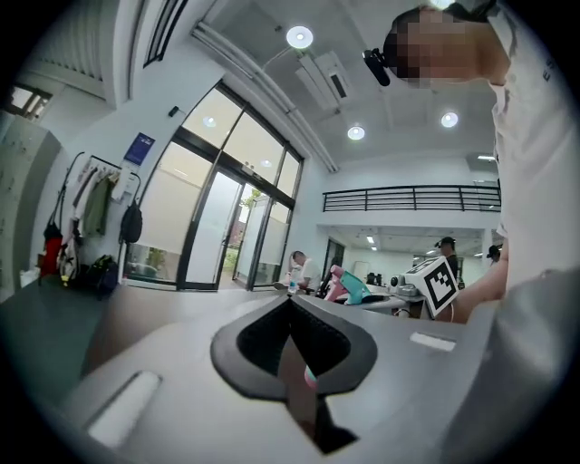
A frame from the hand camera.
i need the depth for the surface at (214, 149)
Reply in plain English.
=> That's 7.2 feet.
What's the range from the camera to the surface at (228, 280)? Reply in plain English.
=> Approximately 10.4 feet.
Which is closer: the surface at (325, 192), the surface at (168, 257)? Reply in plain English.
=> It looks like the surface at (168, 257) is nearer.
